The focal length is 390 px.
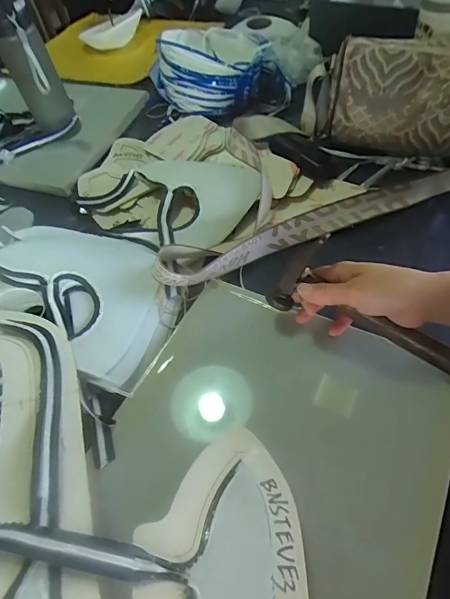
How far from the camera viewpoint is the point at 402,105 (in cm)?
53.5

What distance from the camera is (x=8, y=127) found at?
705 mm

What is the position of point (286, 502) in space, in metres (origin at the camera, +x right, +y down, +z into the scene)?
(0.047, 0.153, 0.296)

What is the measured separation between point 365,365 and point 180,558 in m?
0.233

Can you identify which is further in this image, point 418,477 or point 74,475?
point 418,477

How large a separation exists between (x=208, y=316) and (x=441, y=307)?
9.10 inches

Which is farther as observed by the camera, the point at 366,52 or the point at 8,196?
the point at 8,196

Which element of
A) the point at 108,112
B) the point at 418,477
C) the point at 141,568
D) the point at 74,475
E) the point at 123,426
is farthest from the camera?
the point at 108,112

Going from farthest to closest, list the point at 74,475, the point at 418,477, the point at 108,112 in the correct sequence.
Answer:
the point at 108,112 → the point at 418,477 → the point at 74,475

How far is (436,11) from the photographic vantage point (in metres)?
0.559

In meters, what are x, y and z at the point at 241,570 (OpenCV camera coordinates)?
(0.011, 0.181, 0.261)

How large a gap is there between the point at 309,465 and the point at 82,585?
0.642ft

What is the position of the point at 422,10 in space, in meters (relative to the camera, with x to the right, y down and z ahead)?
(0.289, -0.423, 0.569)

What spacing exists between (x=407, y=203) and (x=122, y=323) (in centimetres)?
40.5

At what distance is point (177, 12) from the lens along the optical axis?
1.076m

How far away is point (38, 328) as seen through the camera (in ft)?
1.331

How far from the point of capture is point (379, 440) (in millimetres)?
347

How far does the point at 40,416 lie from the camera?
13.18 inches

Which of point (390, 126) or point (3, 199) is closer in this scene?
point (390, 126)

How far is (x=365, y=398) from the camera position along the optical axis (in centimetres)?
36.8

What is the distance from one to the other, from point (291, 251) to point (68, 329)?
0.290 meters

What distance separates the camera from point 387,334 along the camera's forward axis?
36.9 centimetres

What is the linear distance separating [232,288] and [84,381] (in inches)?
7.53
